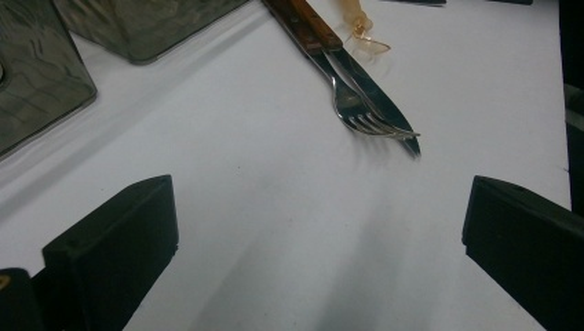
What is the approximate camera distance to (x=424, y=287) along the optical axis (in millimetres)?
130

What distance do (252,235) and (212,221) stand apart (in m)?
0.020

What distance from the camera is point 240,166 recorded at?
15.8 cm

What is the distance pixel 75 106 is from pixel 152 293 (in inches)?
4.59

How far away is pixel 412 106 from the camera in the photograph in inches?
7.97

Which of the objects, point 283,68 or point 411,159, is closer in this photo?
point 411,159

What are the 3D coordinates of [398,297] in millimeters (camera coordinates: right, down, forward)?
(45, 56, 126)

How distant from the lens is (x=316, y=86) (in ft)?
0.670

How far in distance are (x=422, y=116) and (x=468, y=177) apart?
5.0cm

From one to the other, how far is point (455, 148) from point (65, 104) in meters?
0.225

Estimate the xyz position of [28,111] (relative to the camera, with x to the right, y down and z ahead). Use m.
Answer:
(-0.129, -0.027, 0.145)

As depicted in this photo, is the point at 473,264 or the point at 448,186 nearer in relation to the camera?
the point at 473,264

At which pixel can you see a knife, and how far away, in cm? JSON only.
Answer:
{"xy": [375, 94], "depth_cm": 19.7}

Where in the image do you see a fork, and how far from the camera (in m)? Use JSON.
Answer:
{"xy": [351, 104], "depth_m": 0.191}

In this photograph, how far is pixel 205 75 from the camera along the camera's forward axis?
0.654 ft

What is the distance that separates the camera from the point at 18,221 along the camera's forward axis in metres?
0.128

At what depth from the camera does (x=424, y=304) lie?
0.411ft

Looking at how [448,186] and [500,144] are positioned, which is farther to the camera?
[500,144]

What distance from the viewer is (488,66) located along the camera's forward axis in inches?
9.54
